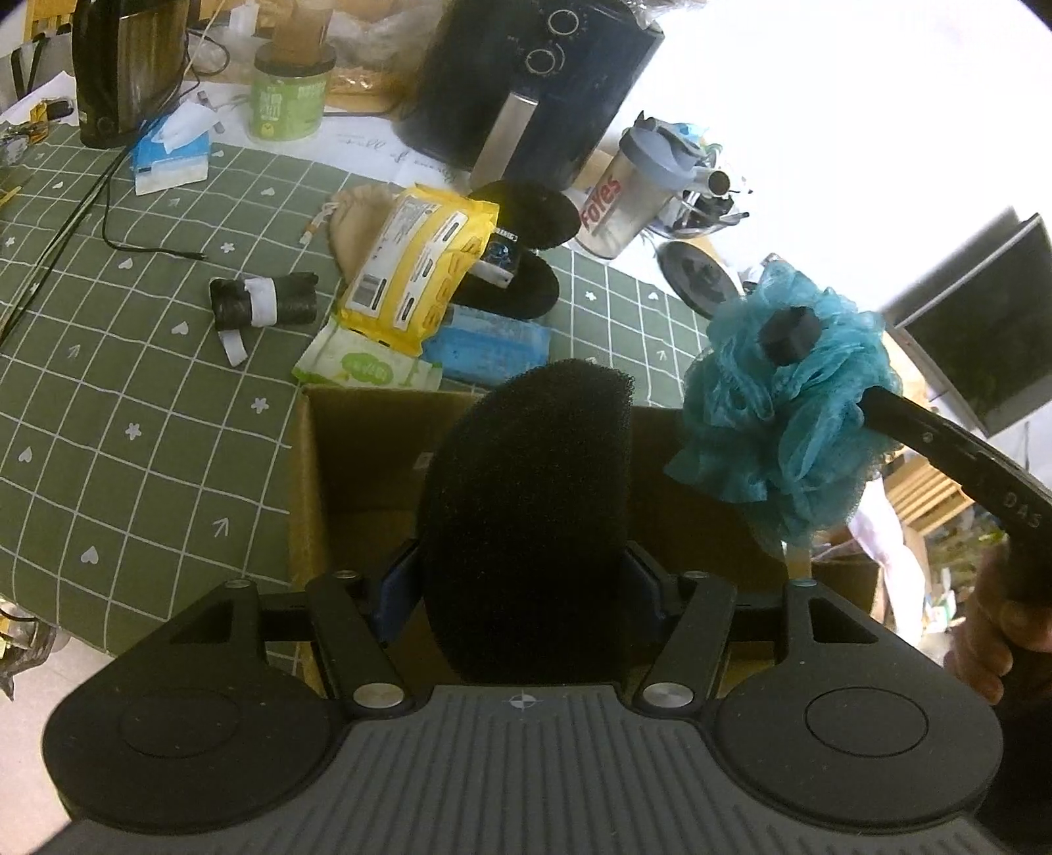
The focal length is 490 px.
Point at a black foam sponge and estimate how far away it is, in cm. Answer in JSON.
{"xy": [526, 513], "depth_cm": 12.4}
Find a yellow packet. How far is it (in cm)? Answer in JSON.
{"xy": [421, 262], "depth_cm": 36.6}
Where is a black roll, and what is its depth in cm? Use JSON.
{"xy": [262, 300], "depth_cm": 33.5}
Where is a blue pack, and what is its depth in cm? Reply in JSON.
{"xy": [490, 342], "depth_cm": 43.4}
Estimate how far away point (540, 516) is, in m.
0.12
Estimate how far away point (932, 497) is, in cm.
86.7
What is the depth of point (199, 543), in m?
0.28
